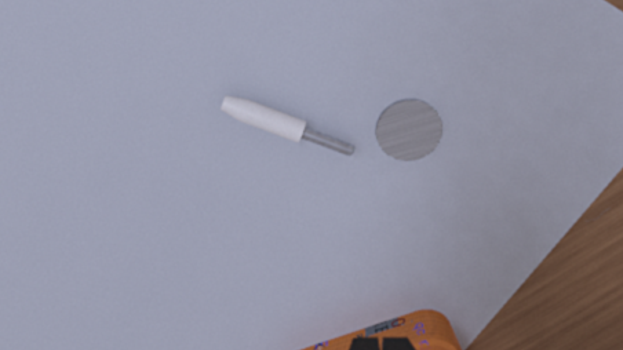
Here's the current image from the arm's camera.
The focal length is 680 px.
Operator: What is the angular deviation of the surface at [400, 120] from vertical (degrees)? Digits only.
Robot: 90
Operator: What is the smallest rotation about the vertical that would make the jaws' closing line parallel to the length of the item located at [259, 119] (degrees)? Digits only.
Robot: 23
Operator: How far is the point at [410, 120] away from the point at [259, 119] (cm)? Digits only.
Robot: 5
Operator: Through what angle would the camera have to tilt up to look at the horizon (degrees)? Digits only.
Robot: 62
